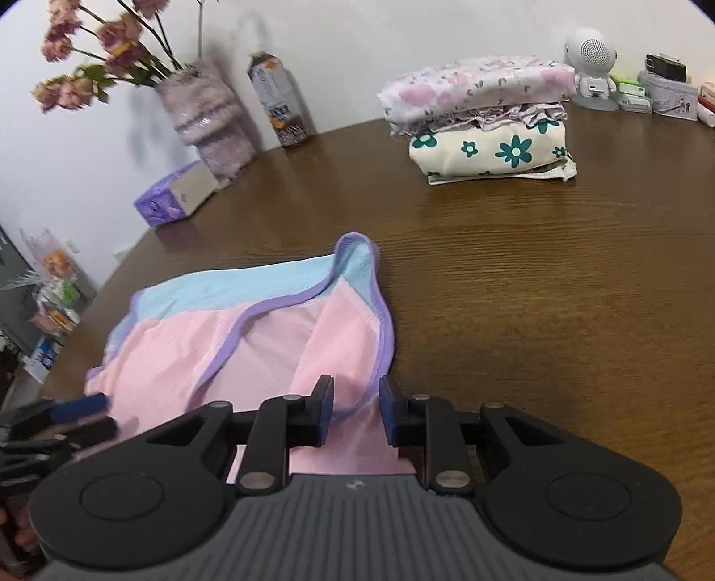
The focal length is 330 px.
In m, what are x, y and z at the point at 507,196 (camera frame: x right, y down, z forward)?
(0.130, -0.091, 0.258)

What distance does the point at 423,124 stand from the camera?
27.3 centimetres

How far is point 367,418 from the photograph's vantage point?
0.536 feet

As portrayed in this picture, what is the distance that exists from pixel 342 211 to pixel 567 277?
22.0cm

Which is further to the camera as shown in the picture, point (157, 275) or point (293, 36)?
point (293, 36)

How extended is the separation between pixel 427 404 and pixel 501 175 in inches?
10.30

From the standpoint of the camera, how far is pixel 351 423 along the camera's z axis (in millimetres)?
164

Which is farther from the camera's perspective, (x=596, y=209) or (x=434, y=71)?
(x=434, y=71)

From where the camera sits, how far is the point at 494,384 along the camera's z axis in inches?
6.22

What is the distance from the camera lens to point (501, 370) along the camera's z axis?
0.529 feet

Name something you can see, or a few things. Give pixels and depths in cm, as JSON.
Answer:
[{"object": "brown wooden desk", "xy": [536, 277], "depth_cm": 19.3}]

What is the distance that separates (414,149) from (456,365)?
0.20m

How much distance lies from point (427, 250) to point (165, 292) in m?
0.26

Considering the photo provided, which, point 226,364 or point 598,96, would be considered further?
point 598,96

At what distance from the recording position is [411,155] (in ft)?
0.91

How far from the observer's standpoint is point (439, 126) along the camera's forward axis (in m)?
0.27

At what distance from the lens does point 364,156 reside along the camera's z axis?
0.41 meters

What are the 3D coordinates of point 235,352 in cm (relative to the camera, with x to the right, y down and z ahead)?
(-8.9, 3.7, 23.0)
